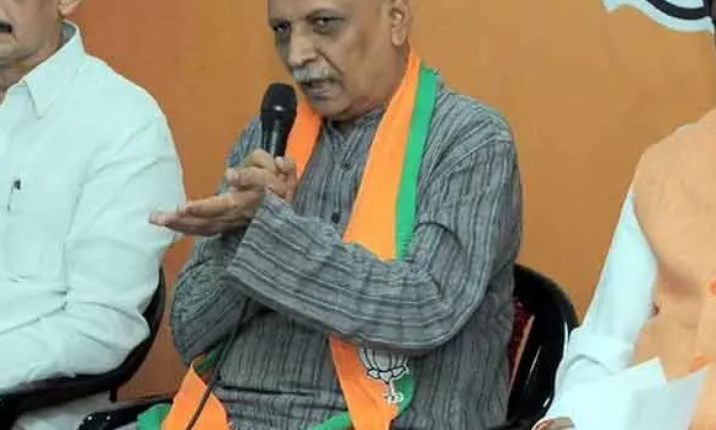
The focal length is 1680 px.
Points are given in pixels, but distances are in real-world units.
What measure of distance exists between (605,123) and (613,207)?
0.60 ft

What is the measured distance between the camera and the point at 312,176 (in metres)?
3.13

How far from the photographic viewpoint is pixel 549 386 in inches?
124

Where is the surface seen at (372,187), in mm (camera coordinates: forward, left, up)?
(2983, -26, 48)

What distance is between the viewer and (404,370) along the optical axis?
293 cm

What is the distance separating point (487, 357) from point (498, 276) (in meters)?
0.15

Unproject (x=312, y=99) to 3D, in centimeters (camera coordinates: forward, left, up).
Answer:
(305, 8, 21)

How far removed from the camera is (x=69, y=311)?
3.32 m

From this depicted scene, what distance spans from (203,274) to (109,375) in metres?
0.41

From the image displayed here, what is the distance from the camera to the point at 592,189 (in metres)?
3.67

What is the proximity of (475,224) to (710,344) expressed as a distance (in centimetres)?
47

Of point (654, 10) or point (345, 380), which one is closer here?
point (345, 380)

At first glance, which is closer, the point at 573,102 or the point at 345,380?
the point at 345,380

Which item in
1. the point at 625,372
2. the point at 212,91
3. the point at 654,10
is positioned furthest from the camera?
the point at 212,91

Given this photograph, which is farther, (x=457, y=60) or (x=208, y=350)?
(x=457, y=60)

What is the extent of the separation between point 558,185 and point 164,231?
2.92 ft

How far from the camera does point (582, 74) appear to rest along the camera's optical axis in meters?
3.64

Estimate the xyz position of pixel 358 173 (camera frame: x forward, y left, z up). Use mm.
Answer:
(3056, 0, 76)

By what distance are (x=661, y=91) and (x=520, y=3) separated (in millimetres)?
387

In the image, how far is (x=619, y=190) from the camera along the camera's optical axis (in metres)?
3.63

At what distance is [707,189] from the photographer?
108 inches

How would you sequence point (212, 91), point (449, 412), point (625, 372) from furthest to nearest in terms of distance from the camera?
point (212, 91) → point (449, 412) → point (625, 372)

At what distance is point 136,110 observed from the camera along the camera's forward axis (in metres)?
3.48
